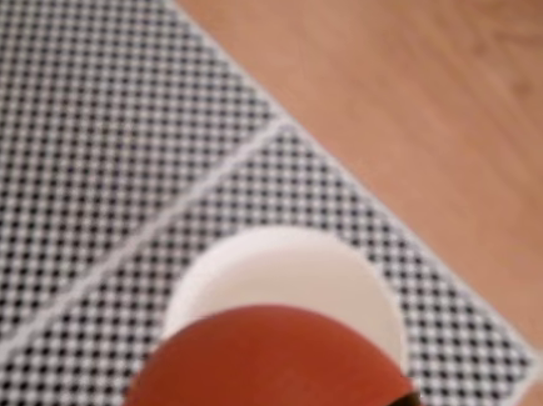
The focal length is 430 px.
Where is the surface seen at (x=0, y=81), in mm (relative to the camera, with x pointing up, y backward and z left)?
(78, -263, 172)

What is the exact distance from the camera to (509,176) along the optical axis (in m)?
0.304

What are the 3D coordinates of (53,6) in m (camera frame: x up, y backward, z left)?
(0.131, -0.281, 0.145)

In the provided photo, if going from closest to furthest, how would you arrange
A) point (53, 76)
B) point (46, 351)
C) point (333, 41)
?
1. point (46, 351)
2. point (53, 76)
3. point (333, 41)

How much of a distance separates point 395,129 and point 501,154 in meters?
0.070

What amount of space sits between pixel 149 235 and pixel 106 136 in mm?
69

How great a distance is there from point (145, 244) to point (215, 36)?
148mm

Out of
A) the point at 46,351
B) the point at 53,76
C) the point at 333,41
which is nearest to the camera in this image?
the point at 46,351

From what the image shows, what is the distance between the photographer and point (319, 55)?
1.001 feet

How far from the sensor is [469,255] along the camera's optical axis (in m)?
0.284

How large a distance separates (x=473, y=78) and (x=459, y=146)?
5.3 cm

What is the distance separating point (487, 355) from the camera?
10.38 inches

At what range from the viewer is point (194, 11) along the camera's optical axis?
0.978ft

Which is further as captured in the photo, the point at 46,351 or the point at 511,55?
the point at 511,55

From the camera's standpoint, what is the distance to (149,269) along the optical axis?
250 millimetres

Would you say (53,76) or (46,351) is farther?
(53,76)

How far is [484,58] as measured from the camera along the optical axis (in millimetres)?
325

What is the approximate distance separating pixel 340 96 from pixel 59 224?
0.649 feet

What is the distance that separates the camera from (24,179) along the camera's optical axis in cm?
25.1

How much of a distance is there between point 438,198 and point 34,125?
0.849 feet

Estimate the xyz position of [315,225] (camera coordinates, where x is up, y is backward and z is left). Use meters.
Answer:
(-0.014, -0.273, -0.027)

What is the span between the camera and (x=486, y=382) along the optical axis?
0.259 m

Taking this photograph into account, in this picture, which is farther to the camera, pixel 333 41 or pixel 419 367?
pixel 333 41
